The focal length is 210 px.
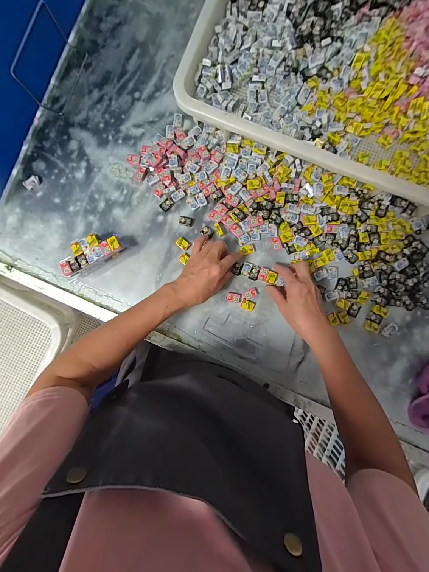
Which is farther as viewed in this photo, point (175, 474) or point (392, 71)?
point (392, 71)

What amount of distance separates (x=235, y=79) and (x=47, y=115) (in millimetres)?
401

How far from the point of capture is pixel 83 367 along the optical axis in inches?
11.27

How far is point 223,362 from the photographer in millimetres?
424

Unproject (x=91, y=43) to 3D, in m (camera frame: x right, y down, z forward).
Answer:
(-0.267, -0.525, 0.456)

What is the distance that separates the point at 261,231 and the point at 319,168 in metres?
0.155

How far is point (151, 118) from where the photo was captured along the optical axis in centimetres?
44.8

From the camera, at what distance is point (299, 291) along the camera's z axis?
0.345 meters

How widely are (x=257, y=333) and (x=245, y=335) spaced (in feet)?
0.077

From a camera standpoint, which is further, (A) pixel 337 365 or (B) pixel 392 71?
(B) pixel 392 71

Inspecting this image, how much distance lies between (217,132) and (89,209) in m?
0.310

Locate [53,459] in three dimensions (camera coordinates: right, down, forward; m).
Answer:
(-0.157, 0.169, 0.205)

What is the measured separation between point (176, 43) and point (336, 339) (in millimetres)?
671

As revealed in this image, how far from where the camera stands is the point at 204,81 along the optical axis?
1.297 ft

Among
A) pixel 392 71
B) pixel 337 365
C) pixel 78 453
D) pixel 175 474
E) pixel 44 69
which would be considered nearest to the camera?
pixel 175 474

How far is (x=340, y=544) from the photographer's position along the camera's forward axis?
189 millimetres

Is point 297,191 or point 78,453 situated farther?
point 297,191

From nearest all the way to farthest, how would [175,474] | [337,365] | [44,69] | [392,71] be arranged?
1. [175,474]
2. [337,365]
3. [392,71]
4. [44,69]

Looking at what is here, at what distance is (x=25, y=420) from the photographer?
22.6cm

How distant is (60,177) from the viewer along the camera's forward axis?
44.6 centimetres

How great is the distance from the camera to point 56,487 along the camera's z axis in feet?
0.577

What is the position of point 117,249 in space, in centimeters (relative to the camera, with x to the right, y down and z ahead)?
(-18.6, -7.0, 40.6)

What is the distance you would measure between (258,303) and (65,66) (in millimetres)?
653
